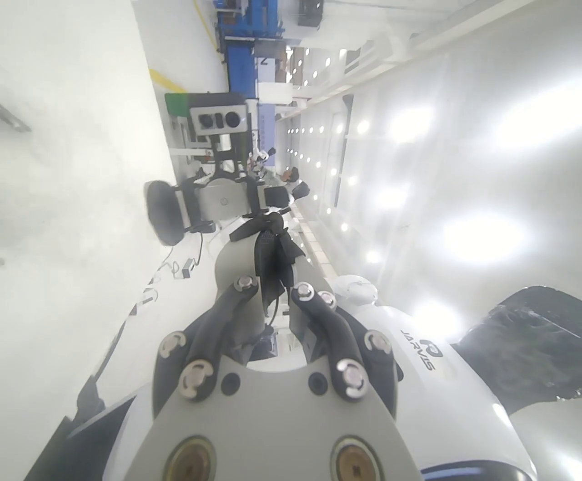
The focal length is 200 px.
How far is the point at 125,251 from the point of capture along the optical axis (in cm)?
41.0

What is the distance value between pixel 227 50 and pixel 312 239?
600.7 cm

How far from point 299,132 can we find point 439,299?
6.621 metres

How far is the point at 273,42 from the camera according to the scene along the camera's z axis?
17.501ft

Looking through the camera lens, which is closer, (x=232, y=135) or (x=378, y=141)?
(x=232, y=135)

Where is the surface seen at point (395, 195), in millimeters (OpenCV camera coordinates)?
(2846, -1065, 5002)

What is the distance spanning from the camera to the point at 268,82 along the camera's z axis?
19.692ft

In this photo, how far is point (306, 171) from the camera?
25.477 feet

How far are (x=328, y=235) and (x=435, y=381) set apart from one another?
727.9 centimetres

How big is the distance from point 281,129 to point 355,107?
8.254 ft

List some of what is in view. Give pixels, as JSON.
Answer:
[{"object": "black zip tie", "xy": [290, 248]}]

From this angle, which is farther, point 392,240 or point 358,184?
point 358,184

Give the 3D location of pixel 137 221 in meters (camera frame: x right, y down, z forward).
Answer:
(-0.320, -0.040, 0.458)

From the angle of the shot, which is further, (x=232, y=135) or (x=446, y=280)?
(x=446, y=280)

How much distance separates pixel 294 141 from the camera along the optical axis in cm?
751.9

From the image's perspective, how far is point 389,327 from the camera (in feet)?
1.254

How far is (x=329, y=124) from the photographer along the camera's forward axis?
7.010 meters

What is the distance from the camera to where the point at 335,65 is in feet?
19.692
